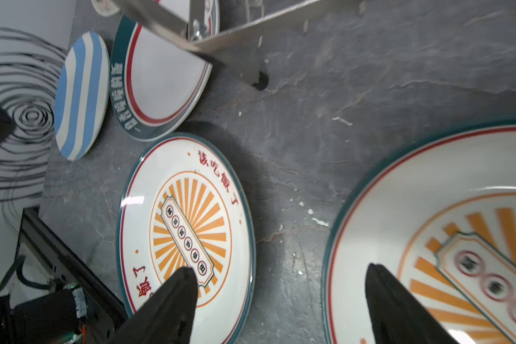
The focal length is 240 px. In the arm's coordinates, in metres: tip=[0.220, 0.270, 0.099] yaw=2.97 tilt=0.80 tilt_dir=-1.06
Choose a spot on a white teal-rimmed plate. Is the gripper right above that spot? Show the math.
White teal-rimmed plate: at (490, 214)
Spot straight below the gripper: (338, 235)
Gap right in the image ≈ 0.080 m
Gap up in the image ≈ 0.017 m
Image right, in the arm's axes = (cos(yaw), sin(yaw)) = (cos(2.97), sin(2.97)) = (-0.985, 0.171)
Image up, in the arm's axes = (-sin(yaw), cos(yaw)) = (-0.171, -0.985)
Move = gap right × image right + gap up × image up = 0.080 × (-0.985, 0.171) + 0.017 × (-0.171, -0.985) = (-0.082, -0.003) m
New position = tip + move = (0.220, 0.270) + (-0.082, -0.003) = (0.138, 0.267) m
Length of the move = √((-0.082)² + (-0.003)²) = 0.082 m
Lined up (within 0.02 m)? 0.082 ≥ 0.02, so no
